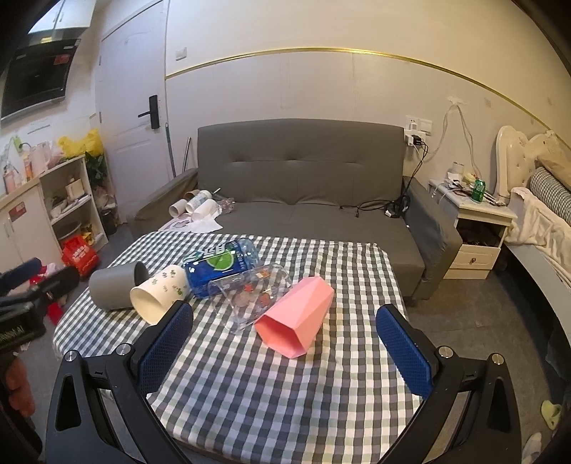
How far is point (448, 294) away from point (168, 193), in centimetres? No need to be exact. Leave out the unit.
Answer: 157
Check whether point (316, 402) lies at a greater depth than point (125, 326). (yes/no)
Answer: No
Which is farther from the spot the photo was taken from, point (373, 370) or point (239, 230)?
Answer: point (239, 230)
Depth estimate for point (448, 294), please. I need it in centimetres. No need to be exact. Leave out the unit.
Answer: 90
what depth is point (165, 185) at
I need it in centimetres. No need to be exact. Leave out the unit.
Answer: 106
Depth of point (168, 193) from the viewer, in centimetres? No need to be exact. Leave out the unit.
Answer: 103
